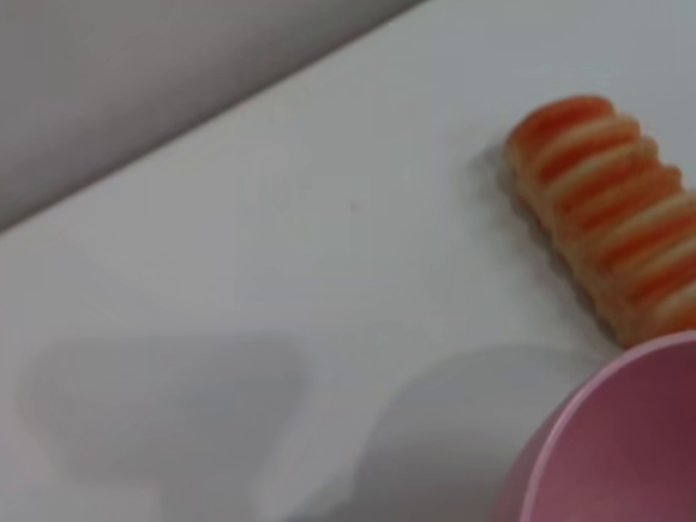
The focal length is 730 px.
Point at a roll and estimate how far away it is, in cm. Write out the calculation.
Position in the image: (611, 215)
Endpoints: (561, 256), (680, 175)
Size in pixels = √((680 − 561)² + (256 − 175)²) = 144 px
Physical size ≈ 5.7 cm
Distance from the camera = focal length × physical size / size in pixels = 730 × 5.7 / 144 = 28.9 cm
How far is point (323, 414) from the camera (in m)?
0.272
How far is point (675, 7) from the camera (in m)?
0.402
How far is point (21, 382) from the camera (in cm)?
27.2
